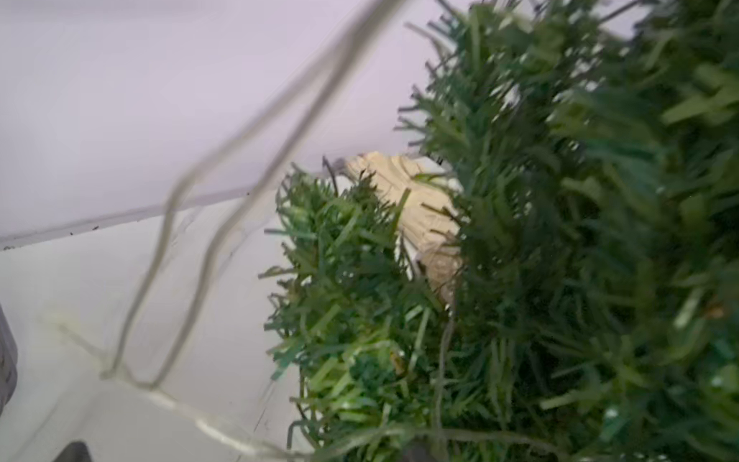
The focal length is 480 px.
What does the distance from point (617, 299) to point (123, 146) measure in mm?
447

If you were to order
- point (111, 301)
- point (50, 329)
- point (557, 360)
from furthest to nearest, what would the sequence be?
1. point (111, 301)
2. point (50, 329)
3. point (557, 360)

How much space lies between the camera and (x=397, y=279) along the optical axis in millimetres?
180

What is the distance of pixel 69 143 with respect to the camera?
405 millimetres

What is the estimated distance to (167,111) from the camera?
0.465 meters

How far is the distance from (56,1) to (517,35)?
364 mm

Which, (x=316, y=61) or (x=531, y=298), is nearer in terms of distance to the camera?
(x=531, y=298)

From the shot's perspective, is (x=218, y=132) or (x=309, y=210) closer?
(x=309, y=210)

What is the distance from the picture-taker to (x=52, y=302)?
1.195 feet

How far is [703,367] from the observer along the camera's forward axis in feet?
0.396

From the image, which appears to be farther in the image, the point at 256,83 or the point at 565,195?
the point at 256,83

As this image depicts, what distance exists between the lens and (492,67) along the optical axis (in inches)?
6.17

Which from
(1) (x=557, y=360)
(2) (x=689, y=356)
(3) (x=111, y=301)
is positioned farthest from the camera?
(3) (x=111, y=301)

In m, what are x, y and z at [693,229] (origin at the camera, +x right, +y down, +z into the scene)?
(0.069, -0.001, 0.128)

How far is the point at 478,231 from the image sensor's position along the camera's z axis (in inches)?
7.08

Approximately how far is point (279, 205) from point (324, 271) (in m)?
0.025

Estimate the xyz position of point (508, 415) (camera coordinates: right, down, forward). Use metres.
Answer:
(0.040, 0.052, 0.166)

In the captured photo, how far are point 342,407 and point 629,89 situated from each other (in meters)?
0.104

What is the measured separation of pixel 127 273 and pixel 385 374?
0.351m

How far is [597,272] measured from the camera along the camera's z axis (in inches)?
5.87

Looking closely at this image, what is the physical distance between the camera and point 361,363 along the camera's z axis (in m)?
0.146

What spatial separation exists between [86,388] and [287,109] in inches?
14.69

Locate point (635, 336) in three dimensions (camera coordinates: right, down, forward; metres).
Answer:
(0.059, 0.022, 0.132)
